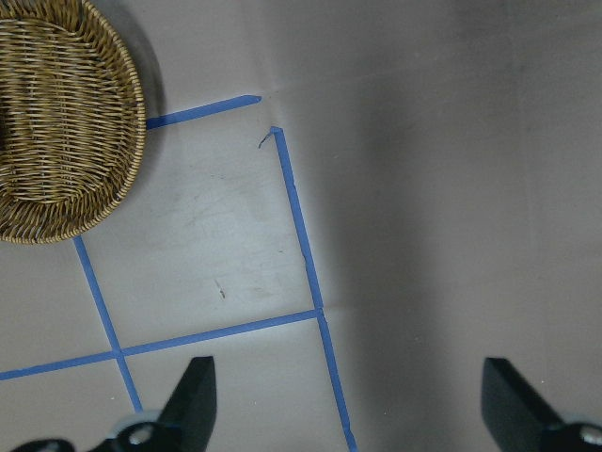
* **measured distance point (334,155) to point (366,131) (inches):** 1.5
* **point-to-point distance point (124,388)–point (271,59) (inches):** 15.8
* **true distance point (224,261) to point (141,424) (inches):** 14.7
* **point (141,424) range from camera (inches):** 3.9
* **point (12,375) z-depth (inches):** 20.0
